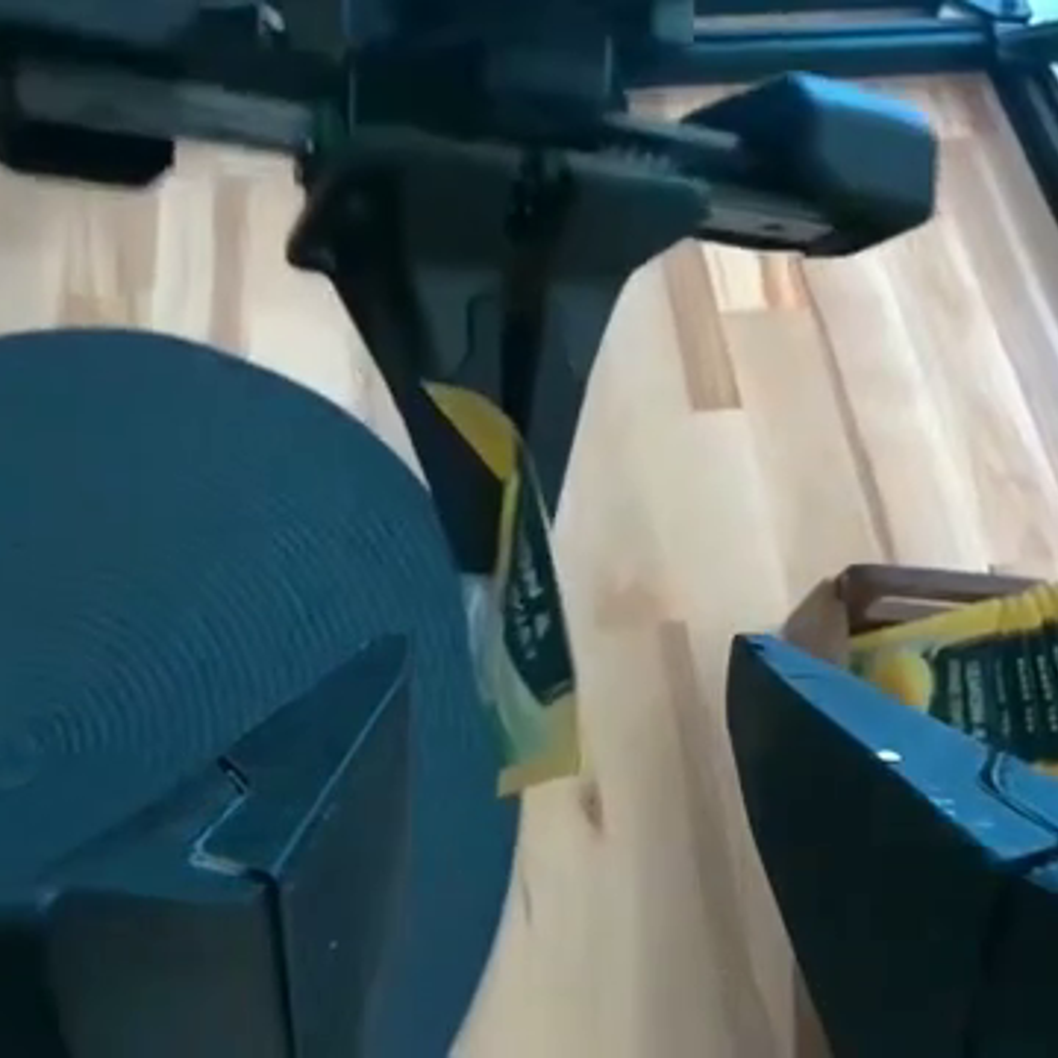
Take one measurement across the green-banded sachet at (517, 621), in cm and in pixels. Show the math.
True size ≈ 6.9 cm
Edge pixels: (478, 395), (545, 780)
Size in pixels = √((545 − 478)² + (780 − 395)²) = 391 px
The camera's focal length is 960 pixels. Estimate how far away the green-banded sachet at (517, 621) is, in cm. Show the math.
Distance = focal length × true size ÷ size in pixels = 960 × 6.9 ÷ 391 = 16.9 cm
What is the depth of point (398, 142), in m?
0.159
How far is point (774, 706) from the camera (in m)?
0.093
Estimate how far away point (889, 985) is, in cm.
7.4
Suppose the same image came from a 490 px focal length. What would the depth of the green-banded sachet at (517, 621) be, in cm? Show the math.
Distance = focal length × true size ÷ size in pixels = 490 × 6.9 ÷ 391 = 8.6 cm
